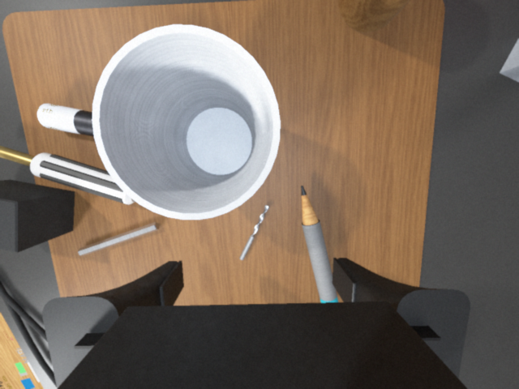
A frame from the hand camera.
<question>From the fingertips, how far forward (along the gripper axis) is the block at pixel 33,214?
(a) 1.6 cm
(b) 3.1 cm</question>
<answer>(b)</answer>
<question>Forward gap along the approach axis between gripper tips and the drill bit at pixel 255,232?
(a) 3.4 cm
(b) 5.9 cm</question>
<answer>(b)</answer>
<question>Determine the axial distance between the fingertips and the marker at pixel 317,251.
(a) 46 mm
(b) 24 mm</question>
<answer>(a)</answer>
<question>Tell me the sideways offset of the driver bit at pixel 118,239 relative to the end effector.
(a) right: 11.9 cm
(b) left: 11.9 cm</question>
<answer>(b)</answer>
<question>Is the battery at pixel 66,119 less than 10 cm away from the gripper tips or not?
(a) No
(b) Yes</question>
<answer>(a)</answer>
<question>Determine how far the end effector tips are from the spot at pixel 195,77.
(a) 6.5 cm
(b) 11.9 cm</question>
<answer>(b)</answer>
